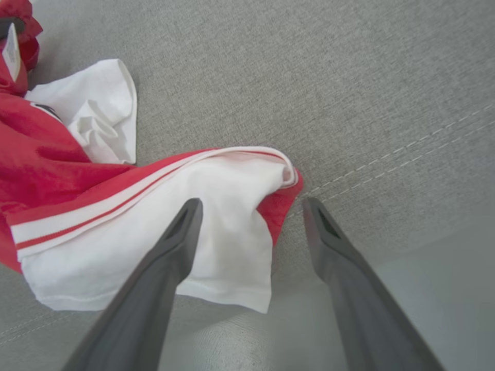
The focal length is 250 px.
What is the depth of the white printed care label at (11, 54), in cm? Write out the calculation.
Physical span: about 3.4 cm
Endpoints: (8, 34), (15, 81)
Apparent span = sqrt((15 - 8)^2 + (81 - 34)^2) = 48 px
Depth = focal length * physical span / apparent span = 250 * 3.4 / 48 = 17.7 cm
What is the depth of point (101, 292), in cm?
12.6
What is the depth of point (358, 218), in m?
0.14
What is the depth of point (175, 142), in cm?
15.2
